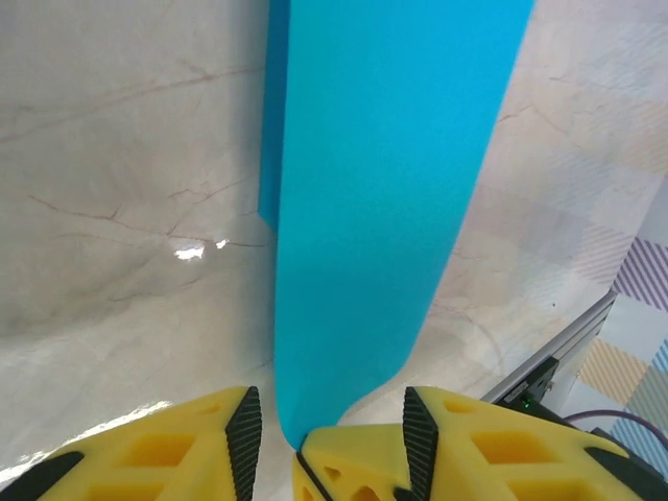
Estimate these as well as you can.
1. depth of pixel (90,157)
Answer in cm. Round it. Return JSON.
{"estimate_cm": 9}
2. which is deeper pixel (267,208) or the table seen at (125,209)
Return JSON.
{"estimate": "pixel (267,208)"}
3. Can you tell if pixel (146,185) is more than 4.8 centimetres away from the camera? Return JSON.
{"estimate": true}
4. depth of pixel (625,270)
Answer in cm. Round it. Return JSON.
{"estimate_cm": 60}
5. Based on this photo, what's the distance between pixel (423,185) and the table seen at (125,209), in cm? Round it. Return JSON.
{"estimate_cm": 11}
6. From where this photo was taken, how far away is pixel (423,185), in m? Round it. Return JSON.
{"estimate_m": 0.16}
